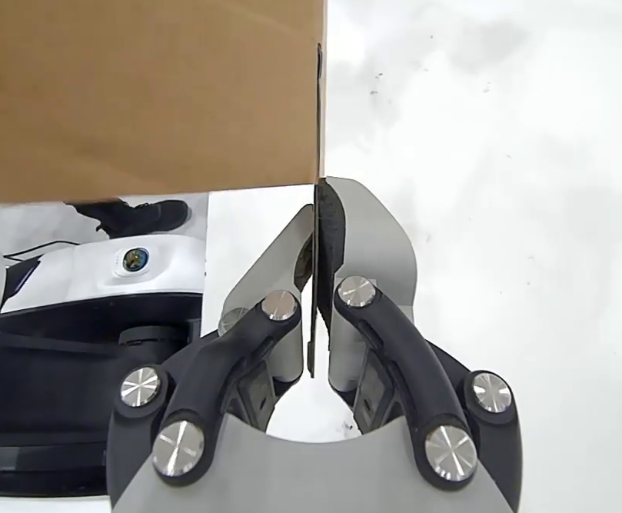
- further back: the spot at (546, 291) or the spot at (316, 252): the spot at (546, 291)
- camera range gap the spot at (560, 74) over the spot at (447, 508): 208 millimetres
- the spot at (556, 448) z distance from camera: 190 millimetres
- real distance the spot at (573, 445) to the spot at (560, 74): 261 millimetres
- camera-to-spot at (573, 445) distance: 188 millimetres
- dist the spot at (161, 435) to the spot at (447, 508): 45 millimetres
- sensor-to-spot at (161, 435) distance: 63 millimetres
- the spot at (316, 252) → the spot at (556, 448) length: 177 millimetres
